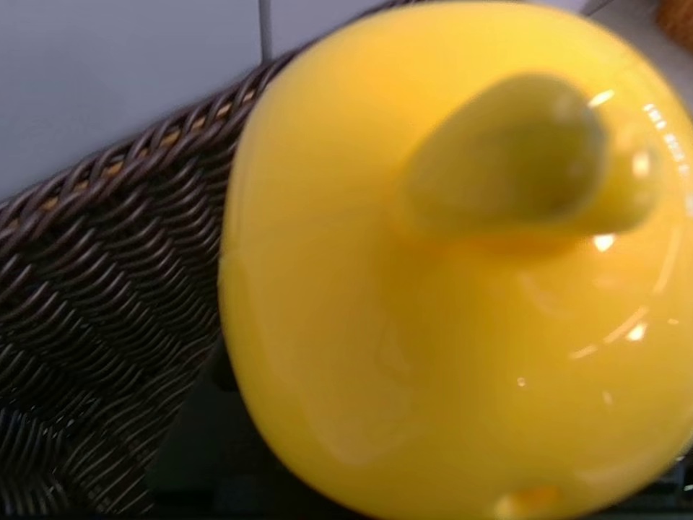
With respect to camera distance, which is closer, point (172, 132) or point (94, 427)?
point (172, 132)

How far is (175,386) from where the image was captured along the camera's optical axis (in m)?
0.204

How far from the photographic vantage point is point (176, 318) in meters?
0.197

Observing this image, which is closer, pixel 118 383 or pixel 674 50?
pixel 118 383

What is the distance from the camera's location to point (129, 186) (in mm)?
141

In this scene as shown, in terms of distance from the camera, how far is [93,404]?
0.622 feet

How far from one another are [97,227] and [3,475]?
92mm

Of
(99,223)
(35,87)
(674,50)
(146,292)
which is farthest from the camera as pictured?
(674,50)

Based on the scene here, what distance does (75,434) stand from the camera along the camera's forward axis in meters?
0.187

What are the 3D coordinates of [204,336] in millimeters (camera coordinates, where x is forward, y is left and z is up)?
(215, 66, -35)

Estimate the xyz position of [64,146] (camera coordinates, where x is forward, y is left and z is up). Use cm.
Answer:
(13.4, 8.2, 3.3)

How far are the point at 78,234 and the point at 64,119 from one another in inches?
1.31

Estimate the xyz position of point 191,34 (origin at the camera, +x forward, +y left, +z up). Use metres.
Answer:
(0.139, 0.047, 0.068)

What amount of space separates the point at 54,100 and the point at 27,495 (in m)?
0.134

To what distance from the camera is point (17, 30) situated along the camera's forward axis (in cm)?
10.7

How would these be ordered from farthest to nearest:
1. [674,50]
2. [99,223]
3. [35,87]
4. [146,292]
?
[674,50] > [146,292] > [99,223] > [35,87]

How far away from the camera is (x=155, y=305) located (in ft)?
0.600

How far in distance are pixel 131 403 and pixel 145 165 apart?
0.362 ft

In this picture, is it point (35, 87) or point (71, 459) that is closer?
point (35, 87)

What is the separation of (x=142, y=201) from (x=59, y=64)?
44mm

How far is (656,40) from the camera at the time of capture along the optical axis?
0.378m

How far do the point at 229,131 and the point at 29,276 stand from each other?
2.94 inches

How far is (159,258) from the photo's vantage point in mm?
169
